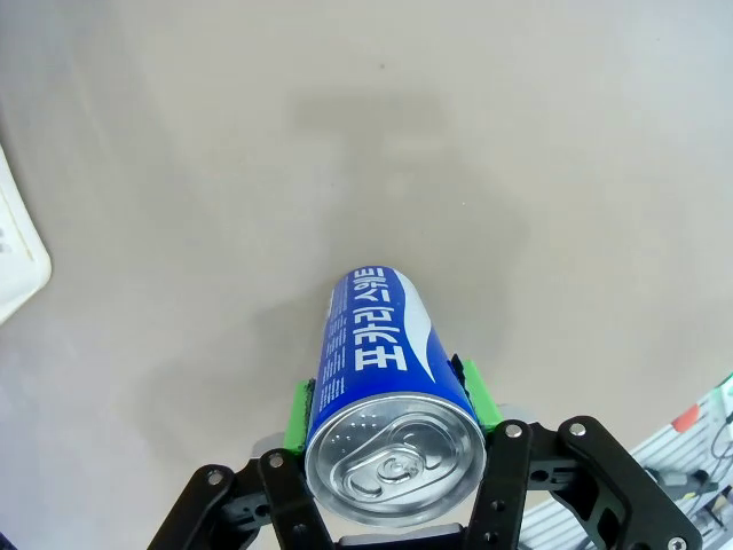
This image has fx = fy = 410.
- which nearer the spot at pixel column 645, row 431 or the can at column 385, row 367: can at column 385, row 367
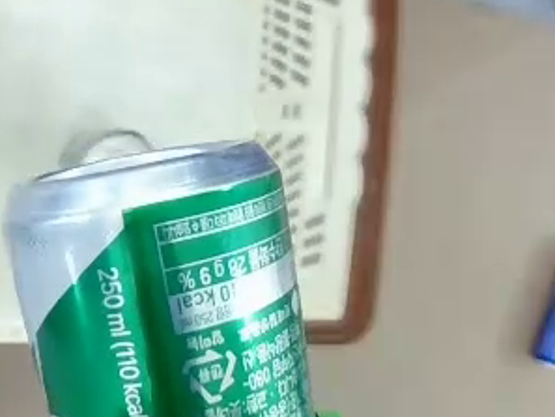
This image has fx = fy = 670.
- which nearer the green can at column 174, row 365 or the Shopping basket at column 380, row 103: green can
